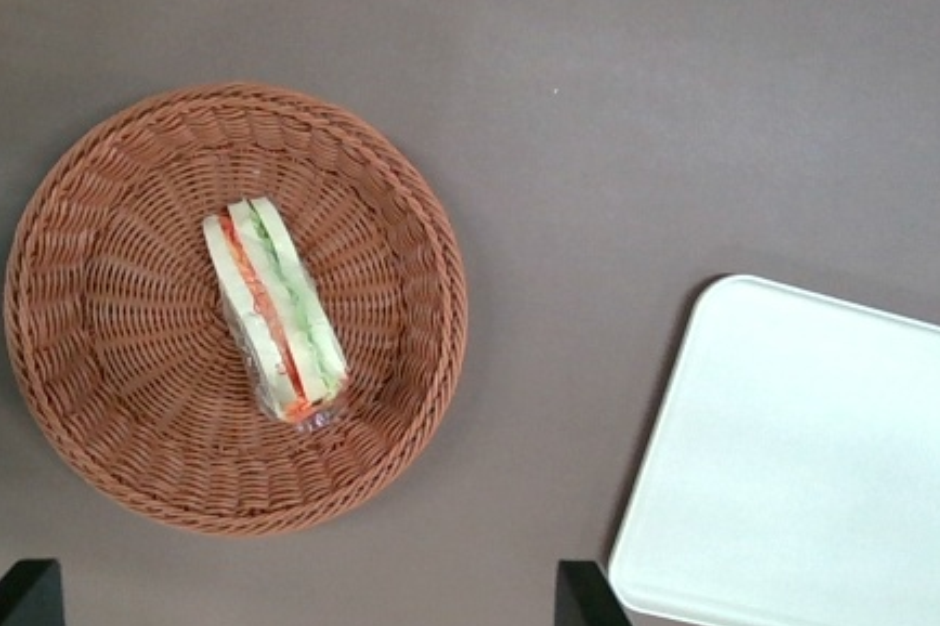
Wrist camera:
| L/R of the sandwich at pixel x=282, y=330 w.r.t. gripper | Left. |
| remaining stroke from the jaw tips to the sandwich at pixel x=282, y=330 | 32.8 cm. |
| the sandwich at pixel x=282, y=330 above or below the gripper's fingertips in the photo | Above. |
